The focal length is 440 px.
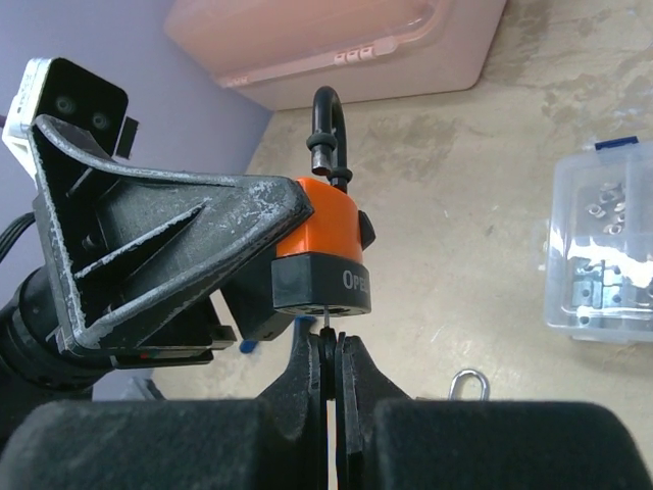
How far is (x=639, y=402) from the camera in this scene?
27.9 centimetres

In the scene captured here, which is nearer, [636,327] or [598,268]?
[636,327]

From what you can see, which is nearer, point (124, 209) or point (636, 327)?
point (124, 209)

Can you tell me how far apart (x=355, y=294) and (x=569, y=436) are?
112 millimetres

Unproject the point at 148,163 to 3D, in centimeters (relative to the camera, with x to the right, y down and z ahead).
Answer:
(-27.2, -12.4, 68.8)

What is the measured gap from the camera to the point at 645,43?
362mm

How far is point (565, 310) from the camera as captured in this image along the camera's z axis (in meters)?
0.293

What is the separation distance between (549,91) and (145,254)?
0.402 m

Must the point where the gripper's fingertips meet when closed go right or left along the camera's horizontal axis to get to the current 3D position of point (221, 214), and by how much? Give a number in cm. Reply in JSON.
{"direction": "left", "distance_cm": 3.6}

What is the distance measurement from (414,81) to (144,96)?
40.8 cm

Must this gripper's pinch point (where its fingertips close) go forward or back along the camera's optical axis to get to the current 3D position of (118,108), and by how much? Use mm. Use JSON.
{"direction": "forward", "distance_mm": 88}

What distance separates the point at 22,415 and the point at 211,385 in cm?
41.5

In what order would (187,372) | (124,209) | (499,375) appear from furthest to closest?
(187,372) > (499,375) > (124,209)

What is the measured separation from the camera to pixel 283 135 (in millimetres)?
716

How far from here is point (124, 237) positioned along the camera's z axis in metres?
0.162

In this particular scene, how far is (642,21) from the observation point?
14.56 inches

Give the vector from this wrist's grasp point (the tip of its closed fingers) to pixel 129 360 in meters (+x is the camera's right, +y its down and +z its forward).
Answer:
(-0.076, 0.015, 0.017)

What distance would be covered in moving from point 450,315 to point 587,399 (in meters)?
0.128

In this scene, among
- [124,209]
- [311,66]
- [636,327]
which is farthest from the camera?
[311,66]

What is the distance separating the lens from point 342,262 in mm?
141

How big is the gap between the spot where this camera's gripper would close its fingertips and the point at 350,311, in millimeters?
8

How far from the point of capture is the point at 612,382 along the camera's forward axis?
11.54 inches

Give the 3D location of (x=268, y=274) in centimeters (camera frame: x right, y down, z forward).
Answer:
(-2.4, 1.2, 19.0)

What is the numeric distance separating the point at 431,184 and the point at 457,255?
92 millimetres

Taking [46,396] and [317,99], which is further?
[46,396]

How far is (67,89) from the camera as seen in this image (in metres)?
0.213

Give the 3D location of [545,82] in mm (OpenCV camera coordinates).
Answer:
(209, -155, 415)
